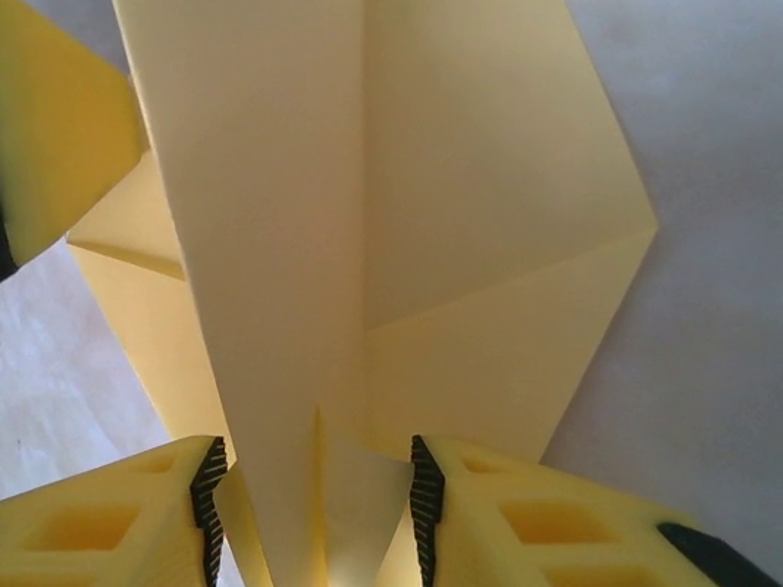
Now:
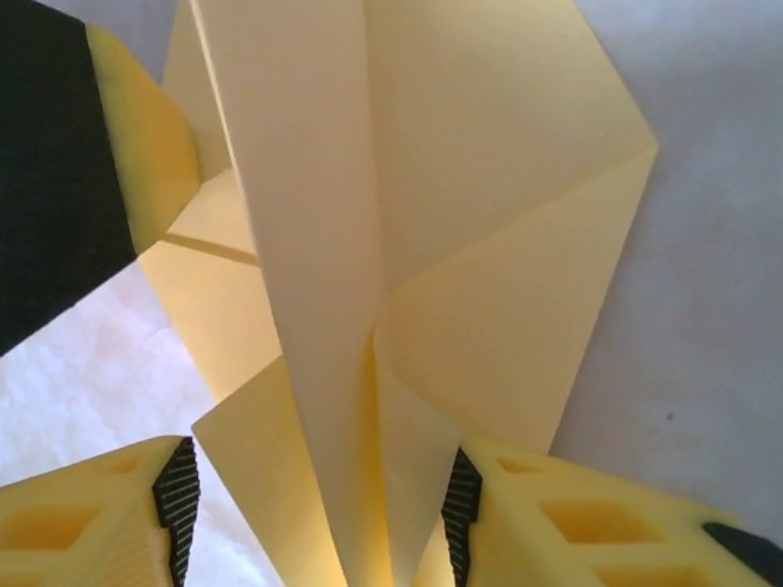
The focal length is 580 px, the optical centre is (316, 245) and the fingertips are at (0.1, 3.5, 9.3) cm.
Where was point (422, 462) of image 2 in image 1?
[367, 510]
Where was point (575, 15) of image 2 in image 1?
[587, 70]
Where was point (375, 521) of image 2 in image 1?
[320, 565]
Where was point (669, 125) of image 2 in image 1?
[671, 205]
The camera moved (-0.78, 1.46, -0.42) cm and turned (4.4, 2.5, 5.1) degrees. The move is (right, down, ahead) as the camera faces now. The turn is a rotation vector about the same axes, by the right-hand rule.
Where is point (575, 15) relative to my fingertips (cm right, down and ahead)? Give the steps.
In image 1: (587, 70)
Lens distortion: small
Corrected for the turn = (587, 70) rotated by (-4.4, -2.5, -5.1) degrees = (538, 99)
Disparity in y = 99 - 15 = 84 px
Pixels from centre = 99 - 245 = -146 px
Depth = (focal length * move down - pixels from centre * move ahead) / disparity = (580 * 1.46 - (-146) * (-0.42)) / 84 = (846.8 - 61.32) / 84 = 785.48 / 84 = 9.4 cm
Right of the camera = (x - centre x) * depth / focal length = (575 - 316) * 9.4 / 580 = 4.2 cm
Down from the camera = (y - centre y) * depth / focal length = (15 - 245) * 9.4 / 580 = -3.7 cm
Offset = (right, down, depth) - fingertips = (4.2, -3.7, 9.4) - (0.1, 3.5, 9.3) = (4.1, -7.2, 0.1) cm
Is that point where the fingertips would close? no
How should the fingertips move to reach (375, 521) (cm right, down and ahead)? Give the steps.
In image 1: (320, 565)
Lens distortion: small
Corrected for the turn = (320, 565) rotated by (-4.4, -2.5, -5.1) degrees = (326, 625)
Disparity in y = 625 - 521 = 104 px
Pixels from centre = 625 - 245 = 380 px
Depth = (focal length * move down - pixels from centre * move ahead) / disparity = (580 * 1.46 - 380 * (-0.42)) / 104 = (846.8 - (-159.6)) / 104 = 1006.4 / 104 = 9.7 cm
Right of the camera = (x - centre x) * depth / focal length = (375 - 316) * 9.7 / 580 = 1.0 cm
Down from the camera = (y - centre y) * depth / focal length = (521 - 245) * 9.7 / 580 = 4.6 cm
Offset = (right, down, depth) - fingertips = (1.0, 4.6, 9.7) - (0.1, 3.5, 9.3) = (0.9, 1.1, 0.4) cm
Is that point where the fingertips would close? maybe
